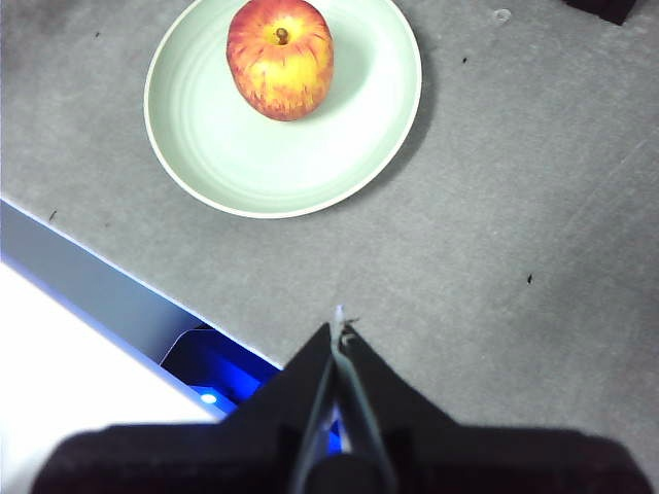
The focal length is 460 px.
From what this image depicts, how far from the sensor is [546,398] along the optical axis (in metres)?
0.284

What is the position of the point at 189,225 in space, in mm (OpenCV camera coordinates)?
(-108, -14, 340)

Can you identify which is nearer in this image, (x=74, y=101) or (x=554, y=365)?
(x=554, y=365)

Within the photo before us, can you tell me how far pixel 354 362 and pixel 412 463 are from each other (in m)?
0.045

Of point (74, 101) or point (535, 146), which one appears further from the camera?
point (74, 101)

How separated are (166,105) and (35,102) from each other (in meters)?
0.126

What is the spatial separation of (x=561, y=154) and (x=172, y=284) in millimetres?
285

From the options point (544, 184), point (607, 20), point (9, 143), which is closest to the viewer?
point (544, 184)

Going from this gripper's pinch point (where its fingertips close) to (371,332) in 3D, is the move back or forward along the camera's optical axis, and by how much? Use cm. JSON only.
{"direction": "forward", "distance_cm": 17.3}

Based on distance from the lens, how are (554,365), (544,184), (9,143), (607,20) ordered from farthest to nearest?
(9,143) → (607,20) → (544,184) → (554,365)

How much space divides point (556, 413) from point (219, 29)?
1.179ft

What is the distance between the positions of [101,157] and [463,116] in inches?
10.86

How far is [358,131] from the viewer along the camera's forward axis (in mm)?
336

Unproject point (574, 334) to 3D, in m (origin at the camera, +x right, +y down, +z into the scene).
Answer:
(0.147, 0.056, 0.290)

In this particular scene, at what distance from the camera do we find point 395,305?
30.9 centimetres

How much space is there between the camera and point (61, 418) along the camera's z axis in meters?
0.321

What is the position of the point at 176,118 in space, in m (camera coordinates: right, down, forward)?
(-0.120, -0.094, 0.347)

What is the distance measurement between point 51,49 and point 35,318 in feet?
0.739

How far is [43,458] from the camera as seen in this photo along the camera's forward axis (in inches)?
12.49

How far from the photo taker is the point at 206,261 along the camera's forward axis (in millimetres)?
332

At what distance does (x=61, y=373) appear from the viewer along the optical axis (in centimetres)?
32.8

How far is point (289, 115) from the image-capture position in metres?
0.317

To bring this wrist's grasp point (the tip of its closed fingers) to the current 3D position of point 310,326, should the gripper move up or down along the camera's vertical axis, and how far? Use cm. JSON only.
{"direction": "down", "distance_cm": 2.9}

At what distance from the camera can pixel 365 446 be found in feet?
0.286

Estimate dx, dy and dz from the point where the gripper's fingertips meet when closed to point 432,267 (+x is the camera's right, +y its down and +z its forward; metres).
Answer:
(0.064, -0.011, 0.178)

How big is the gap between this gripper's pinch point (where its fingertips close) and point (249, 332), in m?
0.196

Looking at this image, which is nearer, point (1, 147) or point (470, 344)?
point (470, 344)
